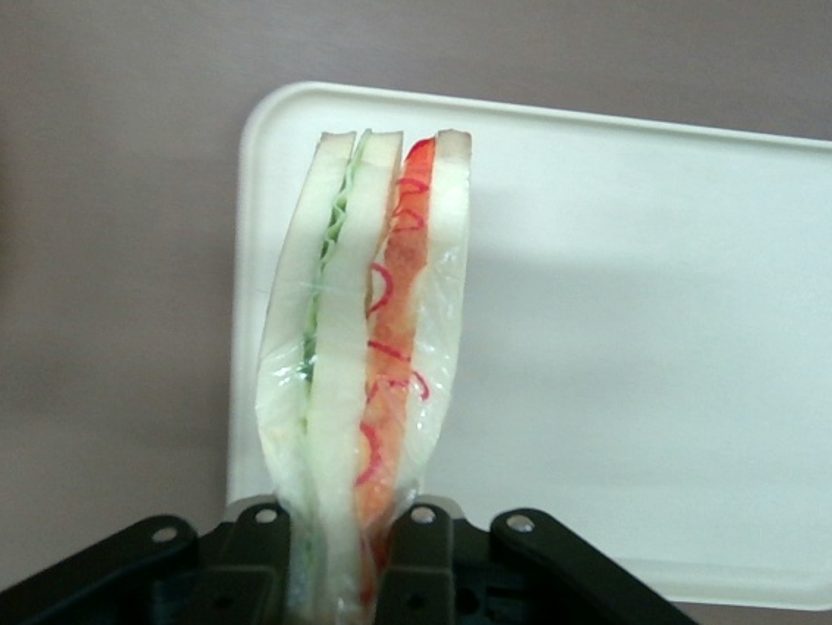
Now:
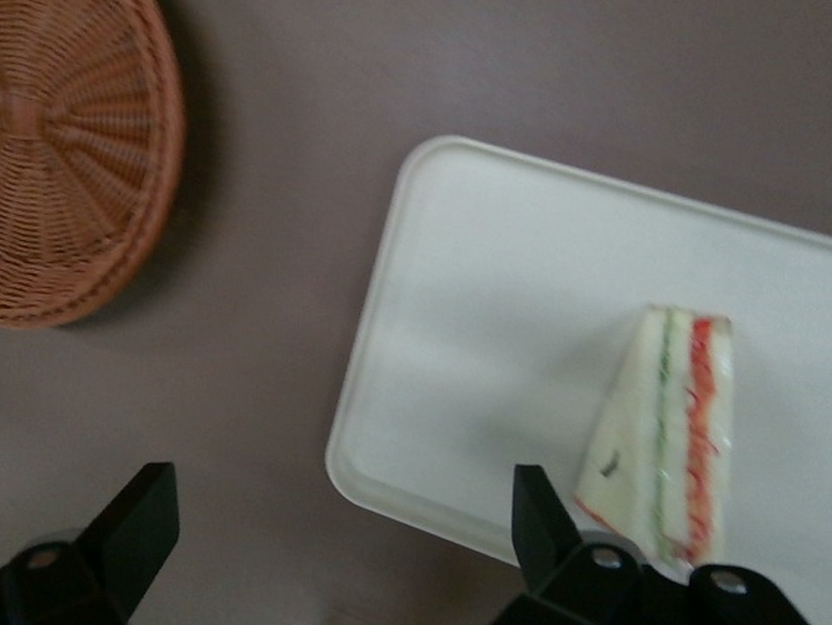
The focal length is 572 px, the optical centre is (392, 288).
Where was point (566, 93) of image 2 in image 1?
[432, 5]
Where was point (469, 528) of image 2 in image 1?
hidden
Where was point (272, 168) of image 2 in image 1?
[61, 168]
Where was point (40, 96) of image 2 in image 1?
out of view
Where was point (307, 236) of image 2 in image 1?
[136, 250]
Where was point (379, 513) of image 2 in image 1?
hidden
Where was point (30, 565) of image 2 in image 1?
on the gripper
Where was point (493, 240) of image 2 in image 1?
hidden
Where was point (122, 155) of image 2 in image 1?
out of view
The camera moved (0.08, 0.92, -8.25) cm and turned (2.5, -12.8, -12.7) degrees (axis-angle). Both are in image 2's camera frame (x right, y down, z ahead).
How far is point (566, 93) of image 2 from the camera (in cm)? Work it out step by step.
Match in image 1: (432, 5)
Lens distortion: small
With the camera's turn undone = (432, 5) rotated by (-2.5, 12.8, 12.7) degrees = (623, 52)
Shift in x = 623 − 566 = 57 px
Pixels from centre = 623 − 392 = 231 px
Depth = (focal length × move right − pixels from centre × move ahead) ÷ shift = (572 × 0.08 − 231 × (-8.25)) ÷ 57 = (45.76 − (-1905.75)) ÷ 57 = 1951.51 ÷ 57 = 34.2 cm
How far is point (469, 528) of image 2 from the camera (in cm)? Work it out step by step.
Match in image 1: hidden, so can't triangulate
Depth by eye ≈ 40.4 cm
